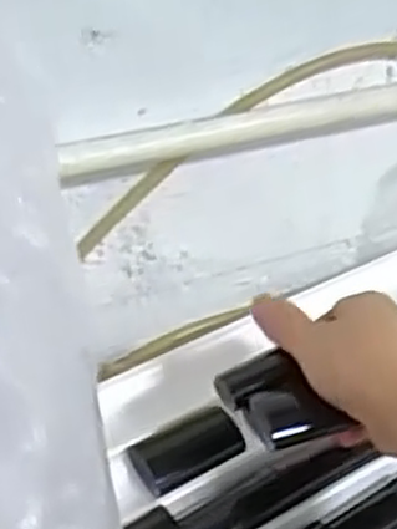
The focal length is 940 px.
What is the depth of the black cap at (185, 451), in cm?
50.8
